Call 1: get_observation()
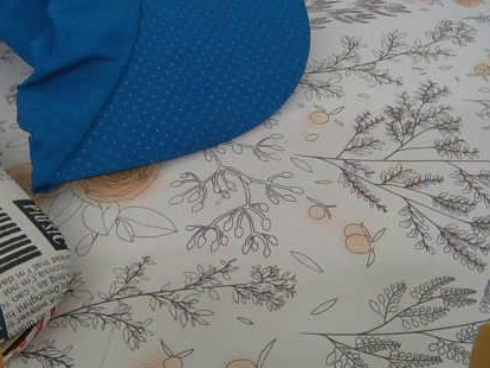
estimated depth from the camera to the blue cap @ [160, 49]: 21 cm
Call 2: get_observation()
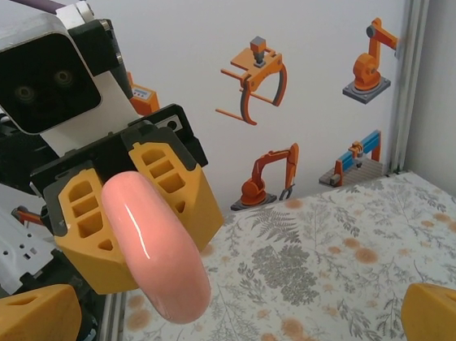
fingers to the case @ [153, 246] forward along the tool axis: 1 cm
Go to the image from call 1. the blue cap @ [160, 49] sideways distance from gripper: left by 3 cm
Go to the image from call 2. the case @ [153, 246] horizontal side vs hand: left
